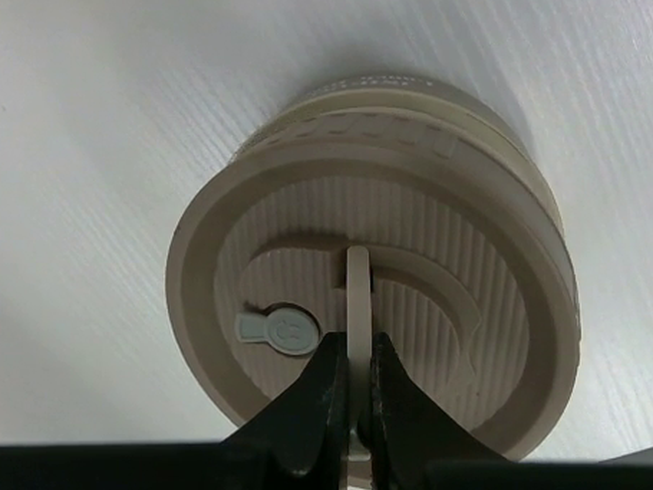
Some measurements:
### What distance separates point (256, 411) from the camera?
16.8 cm

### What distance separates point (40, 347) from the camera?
28.3 cm

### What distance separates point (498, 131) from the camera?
16.3 cm

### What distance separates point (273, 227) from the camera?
14.4 cm

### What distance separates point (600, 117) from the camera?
18.8 cm

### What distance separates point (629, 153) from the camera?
19.1 cm

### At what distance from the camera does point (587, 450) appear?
25.5 cm

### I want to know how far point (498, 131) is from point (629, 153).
6.2 cm

